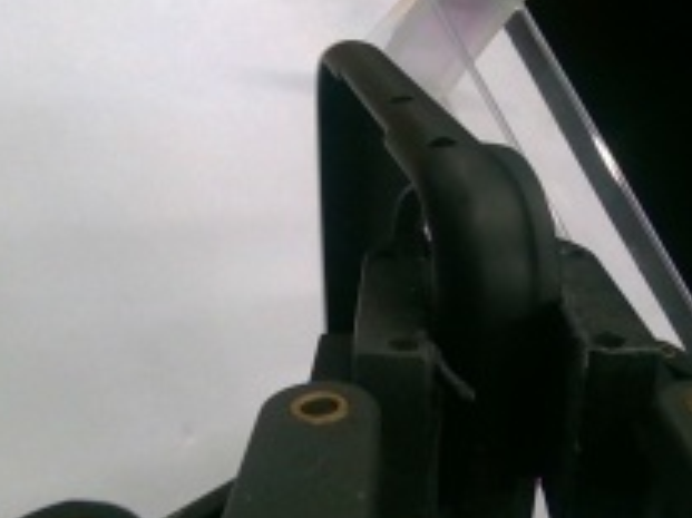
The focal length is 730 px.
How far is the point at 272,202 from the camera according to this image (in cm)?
32.5

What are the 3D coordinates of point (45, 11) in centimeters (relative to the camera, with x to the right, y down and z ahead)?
(-11.8, -9.7, 29.9)

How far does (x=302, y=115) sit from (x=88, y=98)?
11.0cm

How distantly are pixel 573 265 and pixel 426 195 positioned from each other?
0.89 inches

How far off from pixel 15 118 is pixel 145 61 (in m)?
0.071

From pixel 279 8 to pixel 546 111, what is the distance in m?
0.235

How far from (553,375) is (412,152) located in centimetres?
3.5

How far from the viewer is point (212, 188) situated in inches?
12.09

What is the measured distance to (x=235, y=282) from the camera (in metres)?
0.291

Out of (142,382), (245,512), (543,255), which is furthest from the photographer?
(142,382)

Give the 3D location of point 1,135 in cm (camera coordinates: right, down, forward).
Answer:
(-11.8, -4.2, 26.0)

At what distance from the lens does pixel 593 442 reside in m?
0.077

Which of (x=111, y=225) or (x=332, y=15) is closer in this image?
(x=111, y=225)

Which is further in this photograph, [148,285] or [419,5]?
[419,5]

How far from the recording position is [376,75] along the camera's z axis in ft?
0.438

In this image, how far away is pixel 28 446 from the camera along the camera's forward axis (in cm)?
21.4

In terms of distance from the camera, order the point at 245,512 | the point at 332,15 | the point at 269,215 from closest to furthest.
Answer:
the point at 245,512 → the point at 269,215 → the point at 332,15

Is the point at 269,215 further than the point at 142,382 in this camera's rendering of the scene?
Yes

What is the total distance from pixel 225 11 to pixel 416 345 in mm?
323

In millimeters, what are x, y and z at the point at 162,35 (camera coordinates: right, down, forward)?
(-81, -99, 333)

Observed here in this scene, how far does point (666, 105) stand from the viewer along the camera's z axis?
1072mm

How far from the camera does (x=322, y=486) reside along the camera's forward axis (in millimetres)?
60

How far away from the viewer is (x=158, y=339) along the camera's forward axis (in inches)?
10.12
